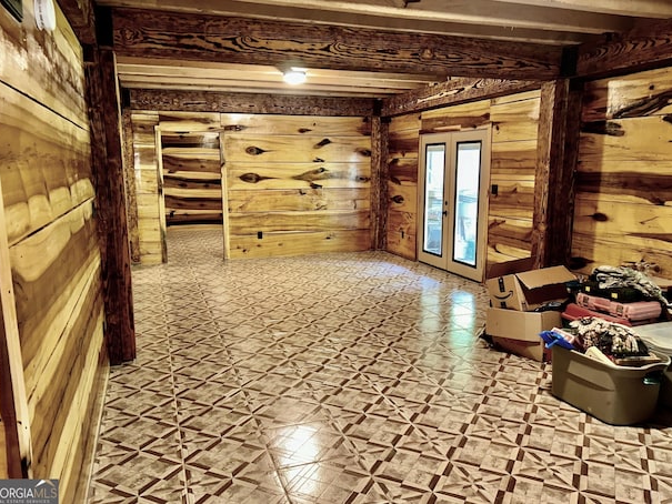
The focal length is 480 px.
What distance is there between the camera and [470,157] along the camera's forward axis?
5.73 meters

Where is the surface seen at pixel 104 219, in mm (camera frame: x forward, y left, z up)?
(3283, 1566, 222)

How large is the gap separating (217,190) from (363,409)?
808 cm

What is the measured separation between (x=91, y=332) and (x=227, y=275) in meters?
3.48

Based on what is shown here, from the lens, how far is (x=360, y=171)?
7.58 m

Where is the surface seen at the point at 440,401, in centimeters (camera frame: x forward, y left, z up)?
(286, -62, -89)

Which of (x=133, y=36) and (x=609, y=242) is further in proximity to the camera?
(x=609, y=242)

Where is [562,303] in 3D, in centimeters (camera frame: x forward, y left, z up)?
(349, -164, -37)

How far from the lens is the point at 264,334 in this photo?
4.00 metres

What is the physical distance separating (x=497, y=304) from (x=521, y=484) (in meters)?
1.74

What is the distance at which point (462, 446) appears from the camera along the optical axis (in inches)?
94.2

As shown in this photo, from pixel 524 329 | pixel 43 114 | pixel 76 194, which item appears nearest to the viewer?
pixel 43 114

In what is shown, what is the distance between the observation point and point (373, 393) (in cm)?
297

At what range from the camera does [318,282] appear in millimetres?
5740

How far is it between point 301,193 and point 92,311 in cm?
481

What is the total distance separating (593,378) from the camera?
2634 mm

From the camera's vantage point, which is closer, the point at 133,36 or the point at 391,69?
the point at 133,36

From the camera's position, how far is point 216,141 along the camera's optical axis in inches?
382

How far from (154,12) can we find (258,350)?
2.41 meters

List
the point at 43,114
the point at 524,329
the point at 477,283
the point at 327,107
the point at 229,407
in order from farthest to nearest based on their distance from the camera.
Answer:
the point at 327,107
the point at 477,283
the point at 524,329
the point at 229,407
the point at 43,114

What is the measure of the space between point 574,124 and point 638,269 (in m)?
1.36

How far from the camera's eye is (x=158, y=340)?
389 centimetres

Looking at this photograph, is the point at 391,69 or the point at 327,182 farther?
the point at 327,182
